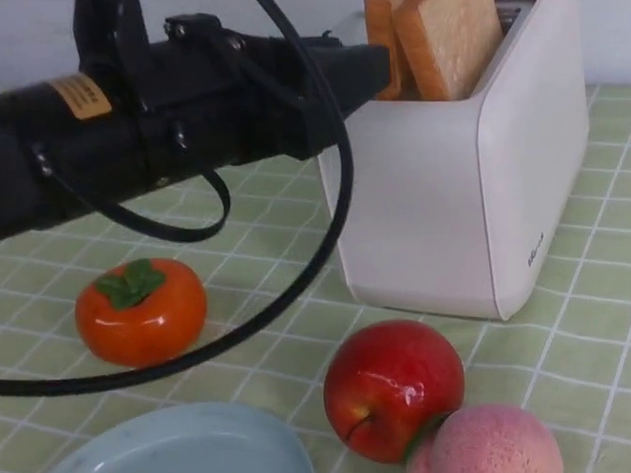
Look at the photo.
The direct distance between the orange persimmon at pixel (140, 310) and the spot at (588, 435) works out to 30.7 cm.
distance from the spot at (471, 233) to the spot at (319, 92) is roughly 16.0 cm
In terms of distance to the camera, between the orange persimmon at pixel (140, 310) and the spot at (471, 233) the larger belongs to the orange persimmon at pixel (140, 310).
distance from the spot at (440, 241) to the spot at (348, 360) is roughly 9.7 cm
The distance from the camera to the spot at (440, 241) is 51.1 cm.
Relative to the camera, the spot at (432, 338) sits at a depth of 47.2 cm.
Of the spot at (348, 360) and the spot at (319, 92), the camera is farther from the spot at (348, 360).
Along the camera's viewing axis, the spot at (427, 422) is 43.7 cm out.
